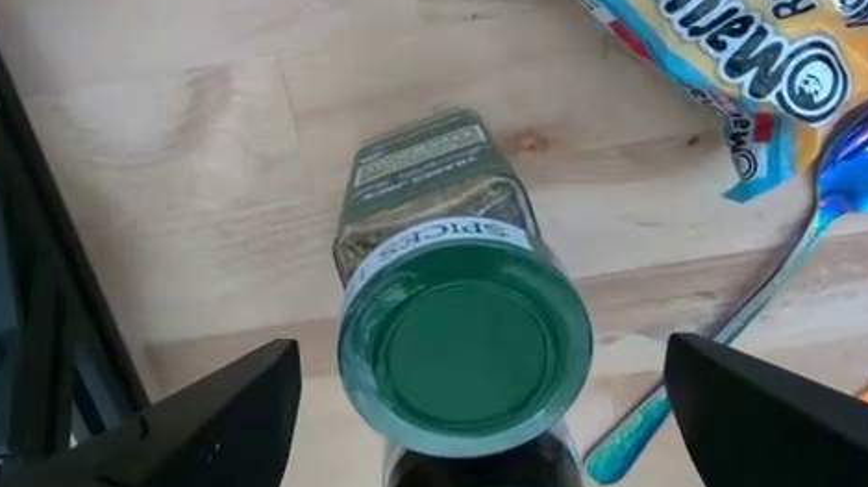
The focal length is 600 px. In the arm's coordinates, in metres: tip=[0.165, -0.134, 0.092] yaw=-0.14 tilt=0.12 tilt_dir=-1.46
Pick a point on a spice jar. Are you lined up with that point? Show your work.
Spice jar: at (465, 326)
Going straight down, the gripper lands at: (478, 355)
Gap right in the picture ≈ -0.003 m
Gap up in the picture ≈ 0.008 m
Picture right, in the arm's axes = (cos(yaw), sin(yaw)) = (cos(-0.14), sin(-0.14)) = (0.990, -0.140)
Picture up, in the arm's axes = (-sin(yaw), cos(yaw)) = (0.140, 0.990)
Move = gap right · picture right + gap up · picture up = -0.003 · (0.990, -0.140) + 0.008 · (0.140, 0.990) = (-0.002, 0.008) m
New position = tip + move = (0.165, -0.134) + (-0.002, 0.008) = (0.163, -0.126) m
Distance to move = √((-0.002)² + 0.008²) = 0.008 m
Lined up (within 0.02 m)? 0.008 < 0.02, so yes
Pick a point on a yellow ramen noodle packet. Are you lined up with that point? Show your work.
Yellow ramen noodle packet: at (774, 2)
Going straight down, the gripper lands at: (478, 355)
Gap right in the picture ≈ 0.074 m
Gap up in the picture ≈ 0.055 m
Picture right, in the arm's axes = (cos(yaw), sin(yaw)) = (cos(-0.14), sin(-0.14)) = (0.990, -0.140)
Picture up, in the arm's axes = (-sin(yaw), cos(yaw)) = (0.140, 0.990)
Move = gap right · picture right + gap up · picture up = 0.074 · (0.990, -0.140) + 0.055 · (0.140, 0.990) = (0.081, 0.044) m
New position = tip + move = (0.165, -0.134) + (0.081, 0.044) = (0.246, -0.090) m
Distance to move = √(0.081² + 0.044²) = 0.092 m
Lined up (within 0.02 m)? 0.092 ≥ 0.02, so no
